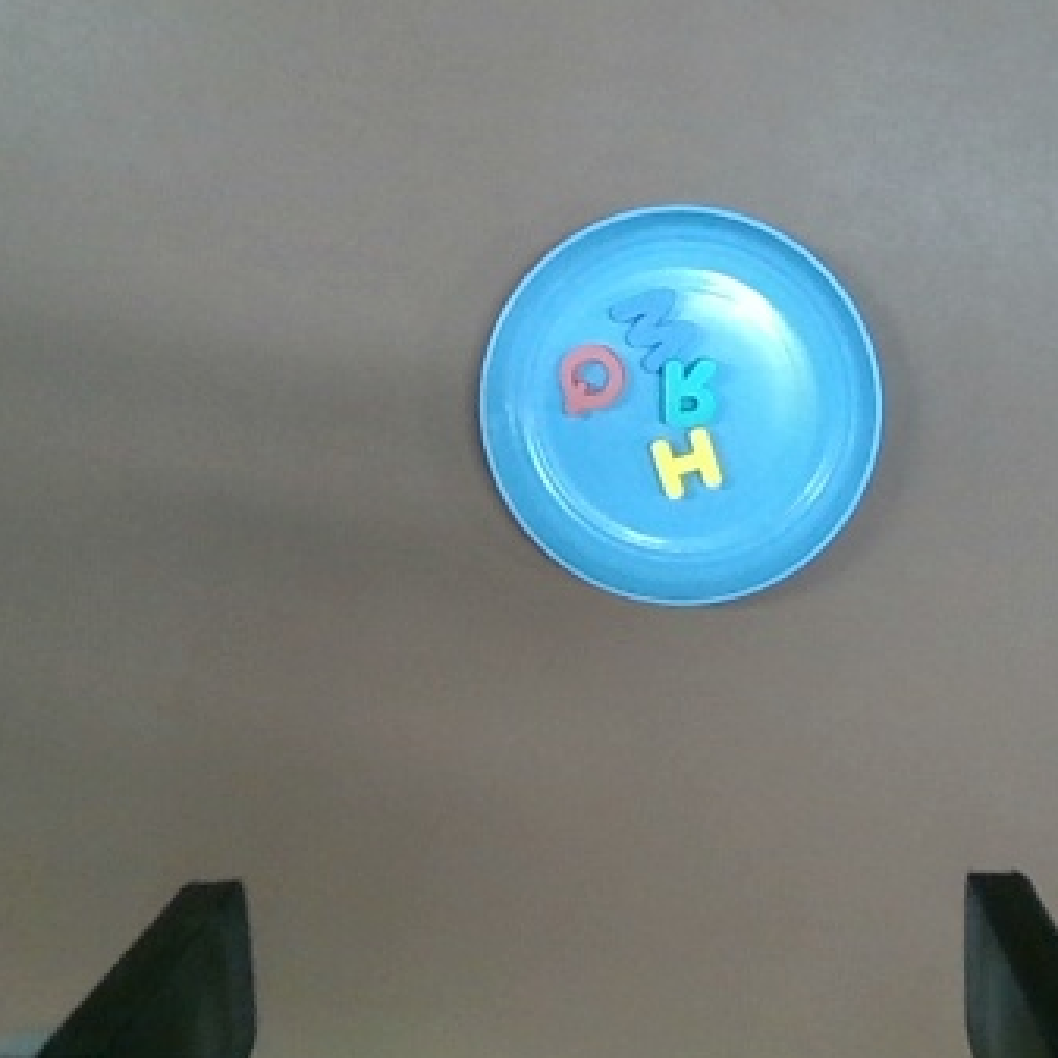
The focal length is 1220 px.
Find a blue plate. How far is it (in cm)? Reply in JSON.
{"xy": [679, 368], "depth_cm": 61.1}
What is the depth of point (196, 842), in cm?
67.1
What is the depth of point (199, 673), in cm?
65.6
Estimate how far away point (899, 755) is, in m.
0.641
